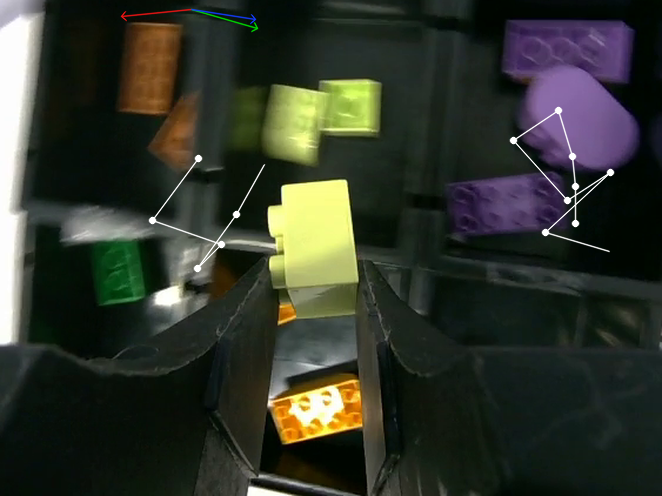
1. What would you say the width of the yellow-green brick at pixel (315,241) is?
around 23 mm
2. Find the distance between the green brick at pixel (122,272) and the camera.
around 328 mm
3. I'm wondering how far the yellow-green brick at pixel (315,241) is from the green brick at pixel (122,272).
around 243 mm
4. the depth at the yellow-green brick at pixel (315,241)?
around 136 mm
